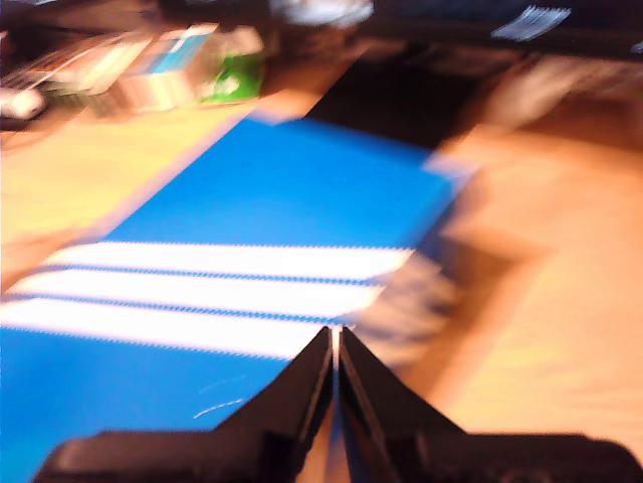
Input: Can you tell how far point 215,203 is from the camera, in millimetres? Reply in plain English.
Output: About 302 millimetres from the camera.
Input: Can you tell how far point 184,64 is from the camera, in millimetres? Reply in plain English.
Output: About 609 millimetres from the camera.
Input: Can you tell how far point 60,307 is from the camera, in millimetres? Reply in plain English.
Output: About 270 millimetres from the camera.
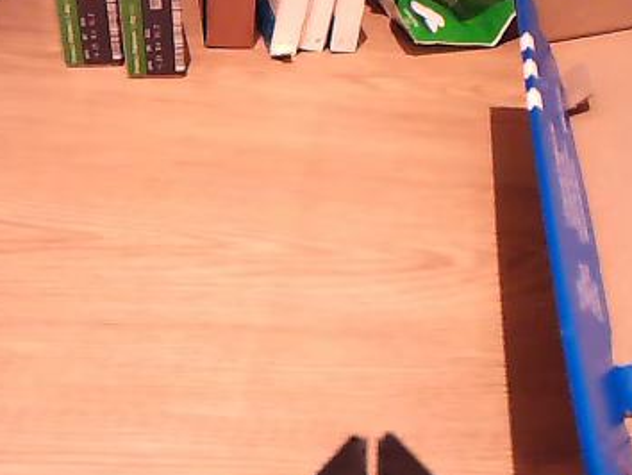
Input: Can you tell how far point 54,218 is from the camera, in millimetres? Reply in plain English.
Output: About 354 millimetres from the camera.
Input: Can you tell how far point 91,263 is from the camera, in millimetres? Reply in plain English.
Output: About 332 millimetres from the camera.
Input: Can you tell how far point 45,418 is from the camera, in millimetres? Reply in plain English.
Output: About 268 millimetres from the camera.
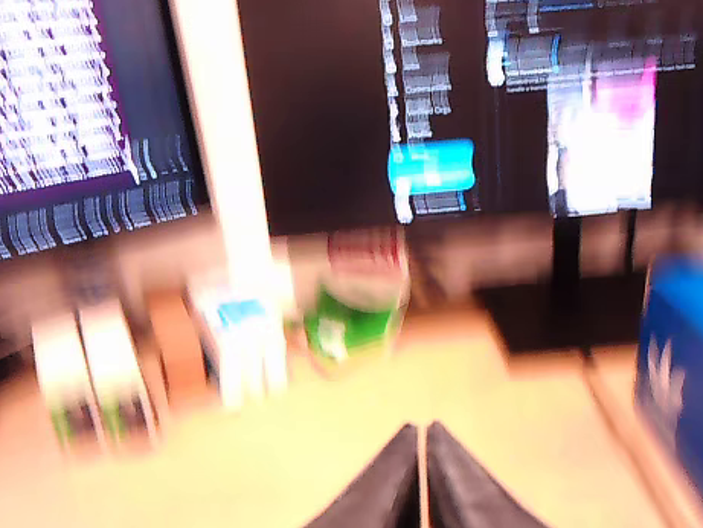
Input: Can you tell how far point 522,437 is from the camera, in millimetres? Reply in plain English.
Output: About 475 millimetres from the camera.
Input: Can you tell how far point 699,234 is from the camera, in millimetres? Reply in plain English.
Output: About 687 millimetres from the camera.
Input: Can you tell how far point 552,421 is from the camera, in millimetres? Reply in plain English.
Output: About 486 millimetres from the camera.
